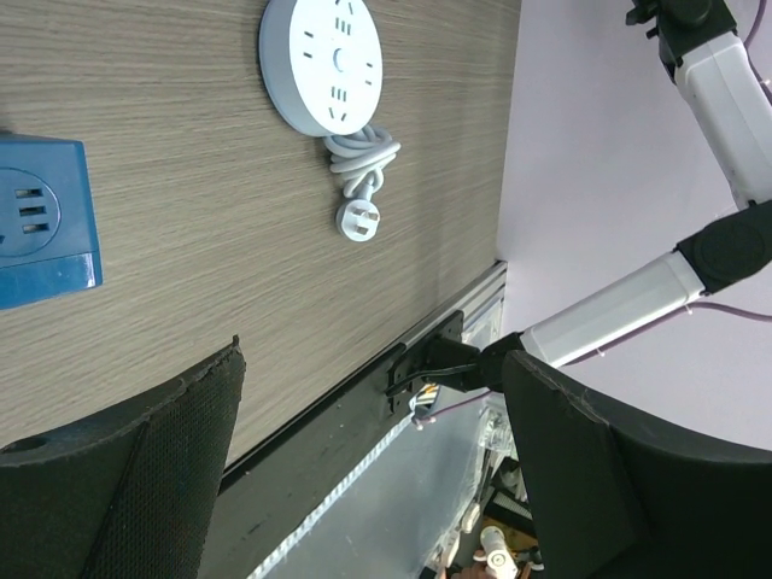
Straight-line check: does the plug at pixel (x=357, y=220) lie more than 20 in from the fingertips? Format: JSON
Answer: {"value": false}
Tell me: right or left, which direction moves the gripper toward the blue cube socket? Format: JSON
Answer: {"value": "left"}
The blue cube socket is the goal; which way does the plug move relative to the camera: farther or closer? Format: JSON
Answer: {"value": "closer"}
